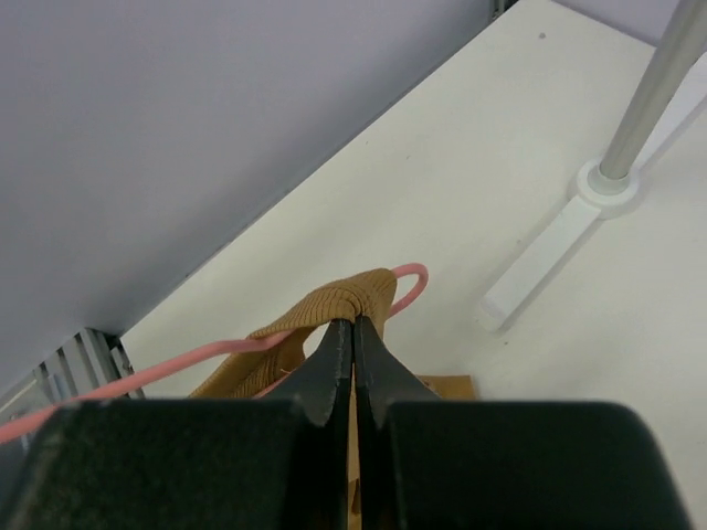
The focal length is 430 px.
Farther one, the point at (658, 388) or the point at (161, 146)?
the point at (161, 146)
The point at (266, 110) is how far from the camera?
about 0.507 m
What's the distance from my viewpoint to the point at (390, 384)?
about 0.086 m
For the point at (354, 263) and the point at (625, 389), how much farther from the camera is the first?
about 0.122 m
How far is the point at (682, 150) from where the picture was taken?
about 0.428 m
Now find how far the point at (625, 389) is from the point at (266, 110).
about 0.464 m
